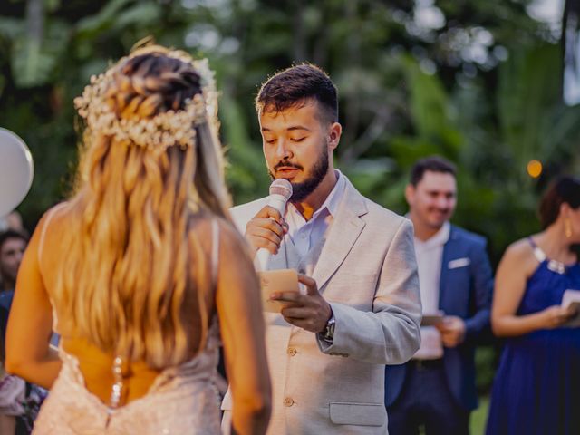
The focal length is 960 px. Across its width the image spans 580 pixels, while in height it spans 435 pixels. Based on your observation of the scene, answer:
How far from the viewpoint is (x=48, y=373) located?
2742 millimetres

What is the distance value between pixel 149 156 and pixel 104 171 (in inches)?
4.9

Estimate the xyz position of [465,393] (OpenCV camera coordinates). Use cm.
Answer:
(110, 111, 604)

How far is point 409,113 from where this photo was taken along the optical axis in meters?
15.6

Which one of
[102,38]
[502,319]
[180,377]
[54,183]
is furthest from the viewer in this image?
[102,38]

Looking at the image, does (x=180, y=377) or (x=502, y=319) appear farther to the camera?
(x=502, y=319)

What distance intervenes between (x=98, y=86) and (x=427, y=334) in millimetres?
3747

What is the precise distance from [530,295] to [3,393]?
318 centimetres

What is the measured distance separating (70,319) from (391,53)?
14360 millimetres

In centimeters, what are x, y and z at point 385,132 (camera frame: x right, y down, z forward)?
(155, -137, 1551)

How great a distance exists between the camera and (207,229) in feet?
8.14

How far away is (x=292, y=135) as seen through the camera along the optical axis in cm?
365

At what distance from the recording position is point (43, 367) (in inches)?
108

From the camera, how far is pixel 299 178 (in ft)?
12.0

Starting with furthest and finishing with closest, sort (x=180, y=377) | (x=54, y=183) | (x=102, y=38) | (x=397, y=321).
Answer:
(x=102, y=38), (x=54, y=183), (x=397, y=321), (x=180, y=377)

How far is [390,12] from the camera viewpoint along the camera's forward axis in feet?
48.0

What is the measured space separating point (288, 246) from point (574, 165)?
1128 centimetres

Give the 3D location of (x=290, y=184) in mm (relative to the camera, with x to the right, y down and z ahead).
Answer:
(2, -124, 3607)

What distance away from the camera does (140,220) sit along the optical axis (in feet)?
8.06

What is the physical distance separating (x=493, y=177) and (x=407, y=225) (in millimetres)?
10725

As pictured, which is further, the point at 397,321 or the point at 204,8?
the point at 204,8

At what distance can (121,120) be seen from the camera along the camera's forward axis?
8.30 ft

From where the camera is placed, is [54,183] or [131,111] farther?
[54,183]
